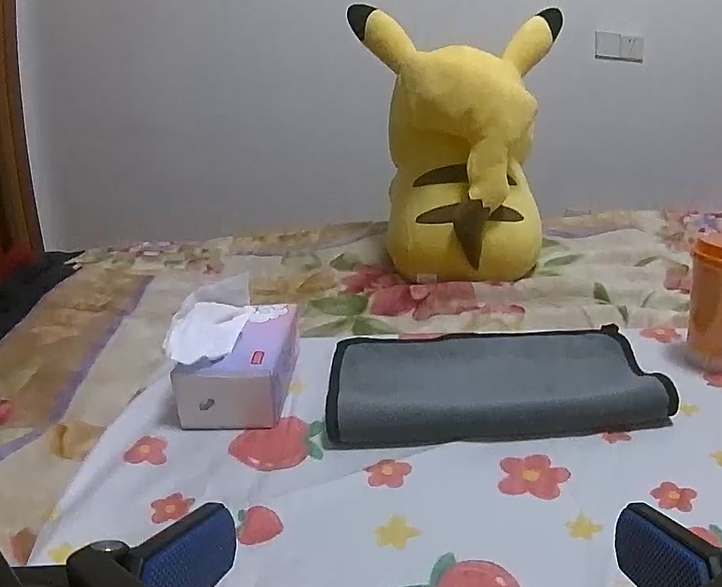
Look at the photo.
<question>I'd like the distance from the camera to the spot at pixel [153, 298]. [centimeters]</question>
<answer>85.9 cm</answer>
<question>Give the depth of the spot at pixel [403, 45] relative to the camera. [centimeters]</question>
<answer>91.3 cm</answer>
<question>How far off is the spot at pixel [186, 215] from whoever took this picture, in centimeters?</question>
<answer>190.7 cm</answer>
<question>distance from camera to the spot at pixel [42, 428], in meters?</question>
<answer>0.532 m</answer>
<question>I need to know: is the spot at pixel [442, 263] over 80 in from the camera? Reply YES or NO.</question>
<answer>NO</answer>
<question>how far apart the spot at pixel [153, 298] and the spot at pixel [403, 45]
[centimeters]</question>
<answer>55.8 cm</answer>
